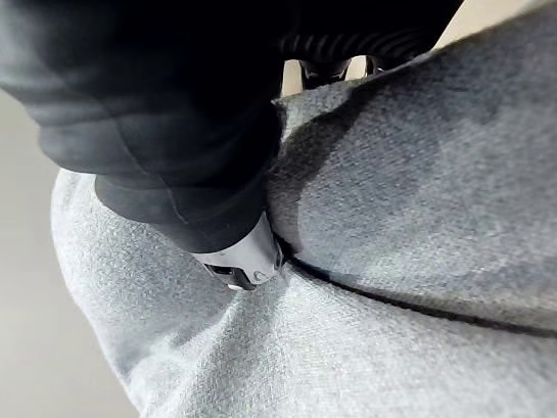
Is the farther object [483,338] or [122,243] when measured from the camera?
[122,243]

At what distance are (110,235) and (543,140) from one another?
4.74 inches

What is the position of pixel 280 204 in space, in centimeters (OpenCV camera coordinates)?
(0.1, -0.1, 8.5)

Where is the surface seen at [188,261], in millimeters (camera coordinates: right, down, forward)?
(-31, 18, 104)

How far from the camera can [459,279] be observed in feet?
0.239

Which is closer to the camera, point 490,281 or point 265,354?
point 490,281

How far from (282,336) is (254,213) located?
0.043 m

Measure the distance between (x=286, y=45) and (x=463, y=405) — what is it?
0.267ft

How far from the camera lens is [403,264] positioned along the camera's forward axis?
0.077 m

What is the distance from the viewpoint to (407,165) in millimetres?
72

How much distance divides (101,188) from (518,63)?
8.8 centimetres

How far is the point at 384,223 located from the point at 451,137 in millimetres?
23

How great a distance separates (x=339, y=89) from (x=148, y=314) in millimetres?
105

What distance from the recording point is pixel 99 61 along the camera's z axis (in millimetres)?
43

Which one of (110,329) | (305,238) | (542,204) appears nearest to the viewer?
(542,204)

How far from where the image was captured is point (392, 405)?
0.070 m

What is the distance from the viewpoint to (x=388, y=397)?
71 mm

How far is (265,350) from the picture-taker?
98 millimetres

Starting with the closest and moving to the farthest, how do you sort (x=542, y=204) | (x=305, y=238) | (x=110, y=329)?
(x=542, y=204) → (x=305, y=238) → (x=110, y=329)

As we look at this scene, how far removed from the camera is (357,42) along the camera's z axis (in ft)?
0.236

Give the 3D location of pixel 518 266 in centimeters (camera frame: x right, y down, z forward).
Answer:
(5.2, 1.2, 6.8)

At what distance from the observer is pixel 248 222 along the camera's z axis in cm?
7.7

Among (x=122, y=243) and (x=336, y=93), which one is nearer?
(x=336, y=93)
